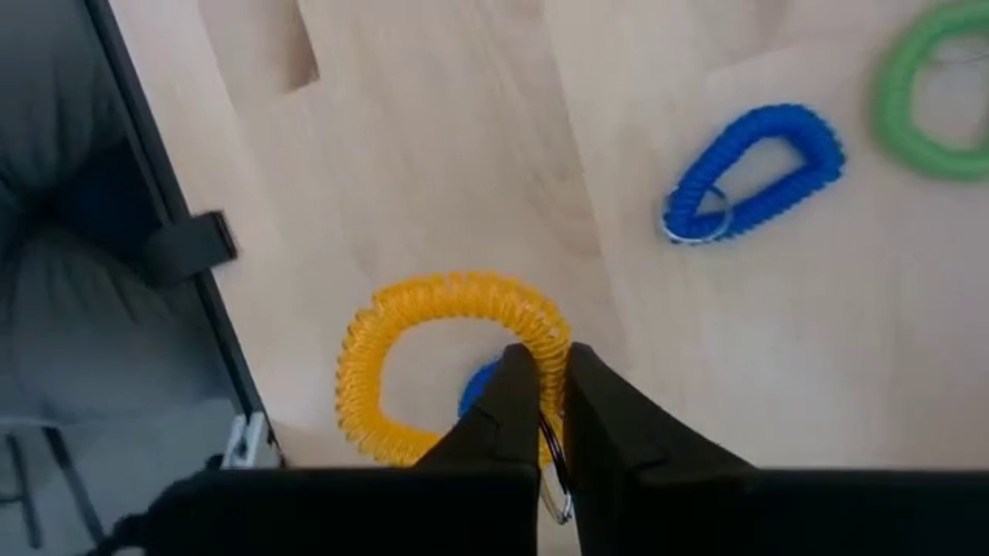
1. If a flash went off at the camera, which object would its light reach first, the orange coil or the blue coiled plastic keychain?
the orange coil
2. Which side edge of the image is the orange coil not nearer to than the blue coiled plastic keychain, left or right?
right
3. Would the orange coil need a longer hook than the blue coiled plastic keychain to pull it in to the camera?
no
4. With x increasing toward the image's left edge, which of the orange coil or the blue coiled plastic keychain has the larger x?
the orange coil
